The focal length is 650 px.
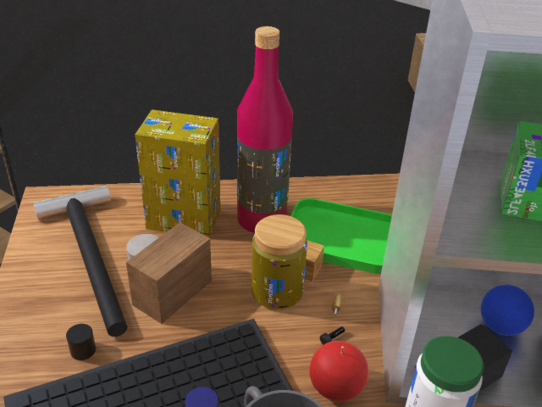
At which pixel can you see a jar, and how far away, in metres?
(279, 261), 0.796 metres

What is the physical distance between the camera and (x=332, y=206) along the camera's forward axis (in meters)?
1.01

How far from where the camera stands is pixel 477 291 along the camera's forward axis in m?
0.88

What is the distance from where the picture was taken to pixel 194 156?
87.3 cm

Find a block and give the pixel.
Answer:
(169,271)

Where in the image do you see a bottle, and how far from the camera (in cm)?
(263, 137), 86.8 cm

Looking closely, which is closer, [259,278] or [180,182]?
[259,278]

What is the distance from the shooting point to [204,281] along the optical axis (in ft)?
2.88

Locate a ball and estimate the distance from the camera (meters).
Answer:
[507,309], 0.778 meters

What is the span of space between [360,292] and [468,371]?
0.951 feet

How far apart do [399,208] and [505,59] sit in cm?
19.8

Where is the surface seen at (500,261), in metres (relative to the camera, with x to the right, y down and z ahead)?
(0.212, 0.053, 0.604)

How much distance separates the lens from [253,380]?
747mm

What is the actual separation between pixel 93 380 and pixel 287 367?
22.5 cm

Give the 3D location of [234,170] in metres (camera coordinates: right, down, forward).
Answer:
(-0.152, -0.138, 2.695)

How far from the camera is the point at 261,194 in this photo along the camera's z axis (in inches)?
36.48

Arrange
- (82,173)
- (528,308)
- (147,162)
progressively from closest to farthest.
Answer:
(528,308) → (147,162) → (82,173)

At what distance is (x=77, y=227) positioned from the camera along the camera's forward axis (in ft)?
3.07

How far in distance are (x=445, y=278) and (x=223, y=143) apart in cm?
205.3

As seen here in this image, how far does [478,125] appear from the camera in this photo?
2.379 ft

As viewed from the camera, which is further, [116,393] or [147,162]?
[147,162]
